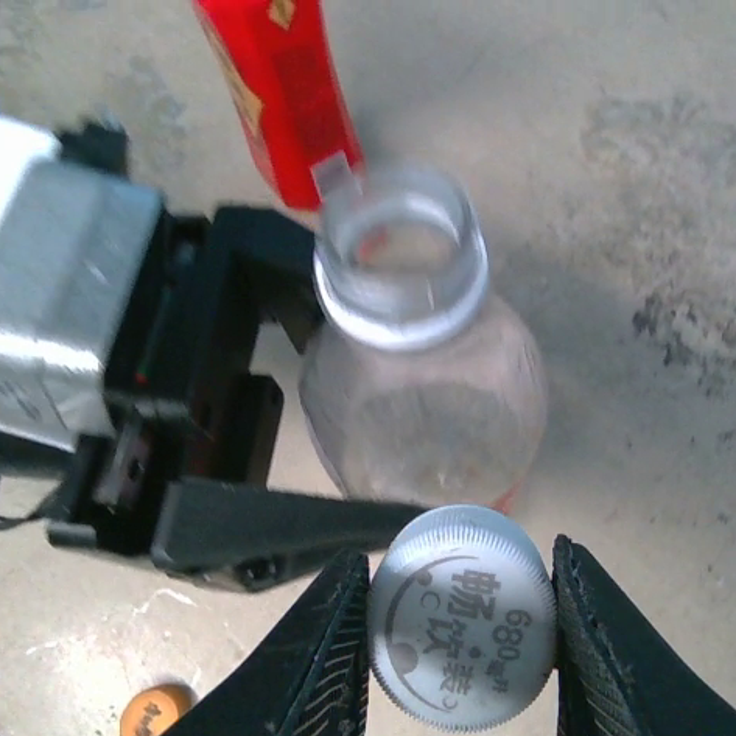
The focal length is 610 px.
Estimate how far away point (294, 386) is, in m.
0.362
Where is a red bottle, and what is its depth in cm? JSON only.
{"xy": [271, 42], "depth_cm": 28.8}
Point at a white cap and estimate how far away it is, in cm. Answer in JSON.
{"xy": [461, 592], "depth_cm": 9.0}
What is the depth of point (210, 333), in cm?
16.4
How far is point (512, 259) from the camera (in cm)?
39.4
